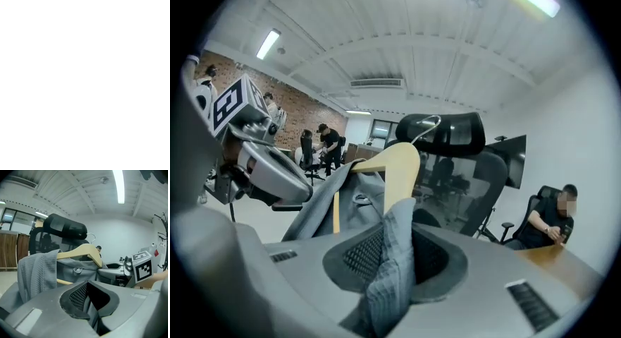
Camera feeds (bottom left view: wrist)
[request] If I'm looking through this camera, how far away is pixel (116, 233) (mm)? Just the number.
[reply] 1494
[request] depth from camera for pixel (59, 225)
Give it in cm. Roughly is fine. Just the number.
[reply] 32
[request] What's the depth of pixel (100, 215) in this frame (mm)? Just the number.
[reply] 1788
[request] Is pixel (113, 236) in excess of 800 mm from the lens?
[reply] yes
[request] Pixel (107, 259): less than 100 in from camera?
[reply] yes
